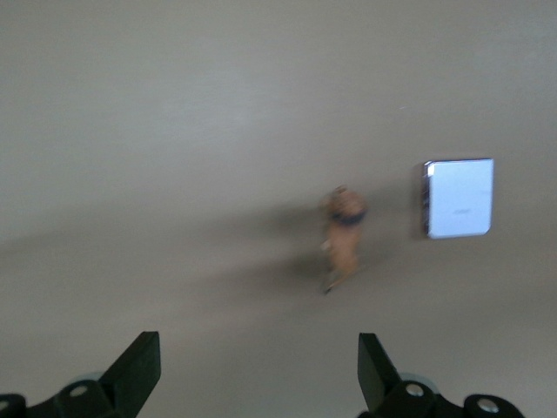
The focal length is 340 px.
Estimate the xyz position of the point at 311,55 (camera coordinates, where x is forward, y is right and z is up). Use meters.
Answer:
(0.347, 0.031, 0.162)

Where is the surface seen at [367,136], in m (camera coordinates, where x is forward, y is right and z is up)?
(0.364, 0.093, 0.083)

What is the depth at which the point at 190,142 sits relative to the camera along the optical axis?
13.87 inches

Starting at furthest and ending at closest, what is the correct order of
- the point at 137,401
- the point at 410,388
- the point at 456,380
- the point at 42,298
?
the point at 456,380 → the point at 42,298 → the point at 137,401 → the point at 410,388

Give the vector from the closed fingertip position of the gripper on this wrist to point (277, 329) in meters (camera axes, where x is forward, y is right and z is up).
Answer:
(0.228, 0.006, -0.074)

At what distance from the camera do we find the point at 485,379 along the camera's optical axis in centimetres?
42.2

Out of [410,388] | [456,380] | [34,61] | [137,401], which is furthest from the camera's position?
[456,380]

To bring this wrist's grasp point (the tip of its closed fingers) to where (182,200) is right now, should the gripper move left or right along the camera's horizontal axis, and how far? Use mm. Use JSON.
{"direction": "left", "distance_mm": 96}

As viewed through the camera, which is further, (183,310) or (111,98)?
(183,310)

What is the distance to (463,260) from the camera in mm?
395

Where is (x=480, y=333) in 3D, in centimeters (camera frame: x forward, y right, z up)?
(41.2, 24.6, -14.9)

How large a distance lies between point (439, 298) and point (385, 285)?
7.0 cm

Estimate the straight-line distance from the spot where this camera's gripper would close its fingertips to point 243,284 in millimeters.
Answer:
220

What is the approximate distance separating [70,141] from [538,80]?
50.5 cm

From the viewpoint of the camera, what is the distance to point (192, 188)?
14.18 inches

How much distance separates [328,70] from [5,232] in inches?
14.98

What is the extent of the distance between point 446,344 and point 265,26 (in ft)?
1.376

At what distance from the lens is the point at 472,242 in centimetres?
39.2

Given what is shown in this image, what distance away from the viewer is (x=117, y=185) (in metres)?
0.354

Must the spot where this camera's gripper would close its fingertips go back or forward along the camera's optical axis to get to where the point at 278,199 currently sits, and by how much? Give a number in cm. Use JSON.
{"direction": "forward", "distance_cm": 20.4}

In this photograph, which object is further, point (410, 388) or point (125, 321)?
point (125, 321)

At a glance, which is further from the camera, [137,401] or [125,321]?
[125,321]

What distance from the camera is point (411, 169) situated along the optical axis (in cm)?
37.3

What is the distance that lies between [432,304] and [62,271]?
1.391ft

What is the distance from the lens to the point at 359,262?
38.6 centimetres

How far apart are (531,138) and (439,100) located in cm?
11.9

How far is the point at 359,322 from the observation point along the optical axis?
39.8 centimetres
